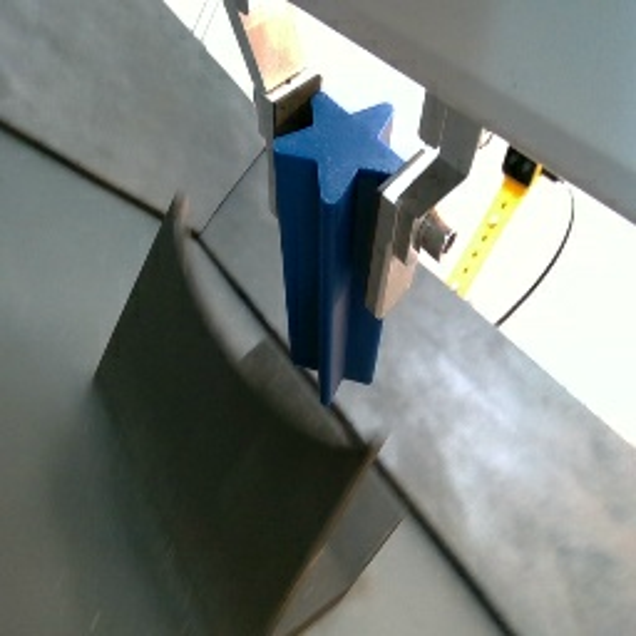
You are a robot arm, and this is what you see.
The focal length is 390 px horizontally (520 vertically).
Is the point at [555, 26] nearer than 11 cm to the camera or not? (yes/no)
yes

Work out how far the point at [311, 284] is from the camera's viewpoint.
13.9 cm

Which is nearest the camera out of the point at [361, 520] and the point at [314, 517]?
the point at [314, 517]

